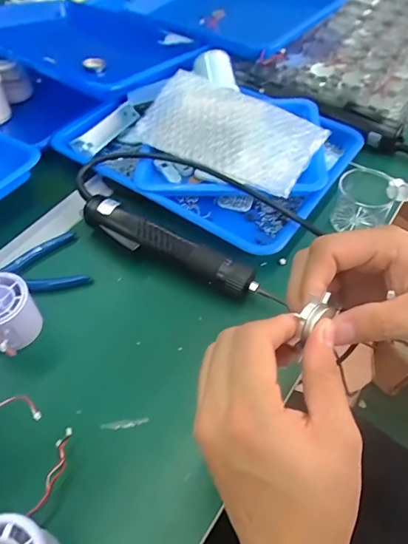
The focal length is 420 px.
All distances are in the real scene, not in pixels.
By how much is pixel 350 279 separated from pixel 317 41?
58.3 cm

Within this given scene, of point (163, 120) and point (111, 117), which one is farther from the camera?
point (111, 117)

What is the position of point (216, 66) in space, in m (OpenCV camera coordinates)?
(0.017, -0.286, 0.586)

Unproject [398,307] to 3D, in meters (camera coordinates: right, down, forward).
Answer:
(0.117, 0.022, 0.253)

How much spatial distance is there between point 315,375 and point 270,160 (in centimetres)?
30.6

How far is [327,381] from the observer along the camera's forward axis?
0.23m

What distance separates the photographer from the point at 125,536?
1.029 ft

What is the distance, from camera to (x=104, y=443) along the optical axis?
34.2 centimetres

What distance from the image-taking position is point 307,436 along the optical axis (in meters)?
0.21

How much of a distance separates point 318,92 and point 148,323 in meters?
0.44

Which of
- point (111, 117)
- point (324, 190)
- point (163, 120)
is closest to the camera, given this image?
point (324, 190)

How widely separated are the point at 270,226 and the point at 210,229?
0.07 meters

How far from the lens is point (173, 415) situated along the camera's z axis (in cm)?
36.2

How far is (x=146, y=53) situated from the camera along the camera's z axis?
74.1 centimetres

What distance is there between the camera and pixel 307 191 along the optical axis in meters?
0.47

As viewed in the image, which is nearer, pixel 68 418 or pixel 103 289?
pixel 68 418

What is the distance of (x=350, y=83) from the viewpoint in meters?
0.60

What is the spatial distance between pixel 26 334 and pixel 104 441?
4.73 inches

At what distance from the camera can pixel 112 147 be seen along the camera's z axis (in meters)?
0.58

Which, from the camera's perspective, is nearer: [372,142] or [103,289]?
[103,289]

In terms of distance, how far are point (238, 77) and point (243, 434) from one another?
620 millimetres

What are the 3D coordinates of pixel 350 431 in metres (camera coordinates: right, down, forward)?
(0.076, 0.083, 0.219)

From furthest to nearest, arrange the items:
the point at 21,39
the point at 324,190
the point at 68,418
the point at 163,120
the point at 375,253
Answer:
the point at 21,39 → the point at 163,120 → the point at 324,190 → the point at 68,418 → the point at 375,253
